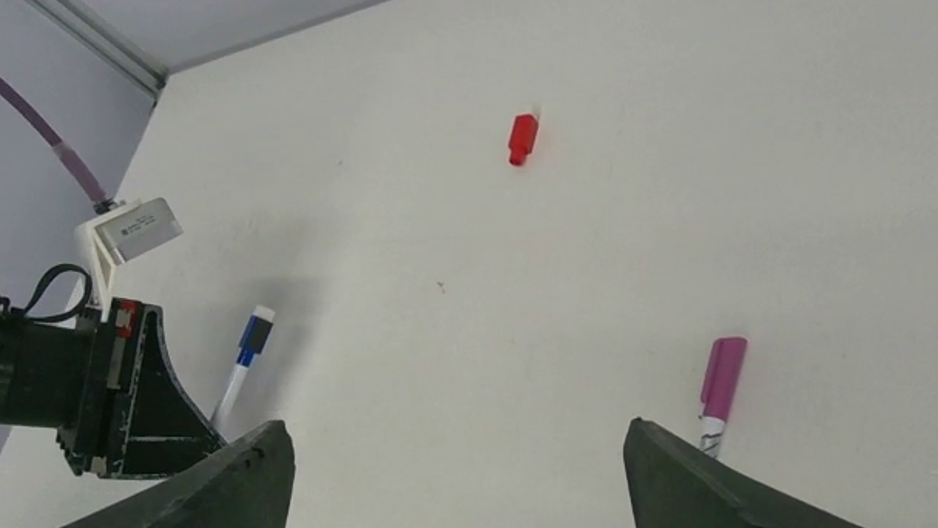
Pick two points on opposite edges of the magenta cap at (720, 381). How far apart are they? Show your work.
Actual size ≈ 3.9 cm
Endpoints: (712, 416), (731, 337)
Apparent size = √((731 - 712)² + (416 - 337)²) = 81 px
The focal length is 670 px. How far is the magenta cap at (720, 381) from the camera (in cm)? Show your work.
Distance = focal length × actual size / apparent size = 670 × 3.9 / 81 = 32.3 cm
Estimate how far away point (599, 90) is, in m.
0.427
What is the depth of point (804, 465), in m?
0.285
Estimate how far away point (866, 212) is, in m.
0.312
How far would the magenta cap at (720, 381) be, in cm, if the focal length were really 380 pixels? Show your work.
Distance = focal length × actual size / apparent size = 380 × 3.9 / 81 = 18.3 cm
